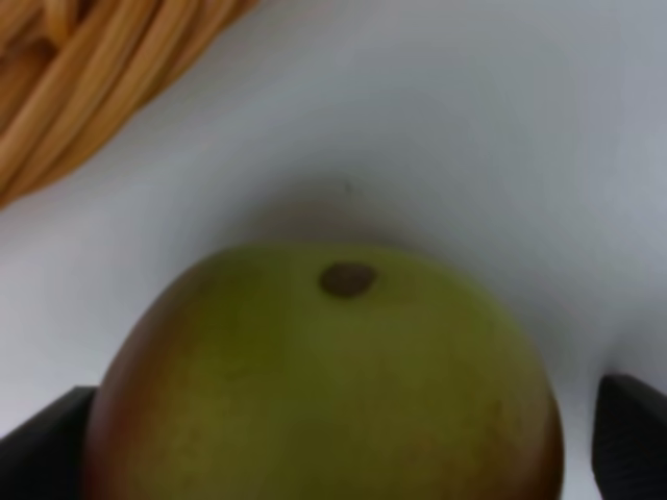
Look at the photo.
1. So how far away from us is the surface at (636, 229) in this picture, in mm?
121 millimeters
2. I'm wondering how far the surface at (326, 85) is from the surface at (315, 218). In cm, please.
2.7 centimeters
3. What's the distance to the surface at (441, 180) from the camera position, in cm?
12.7 centimeters
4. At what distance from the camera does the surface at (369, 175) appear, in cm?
13.0 centimeters
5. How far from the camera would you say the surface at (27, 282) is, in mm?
152 millimeters
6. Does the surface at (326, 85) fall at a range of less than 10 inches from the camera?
yes
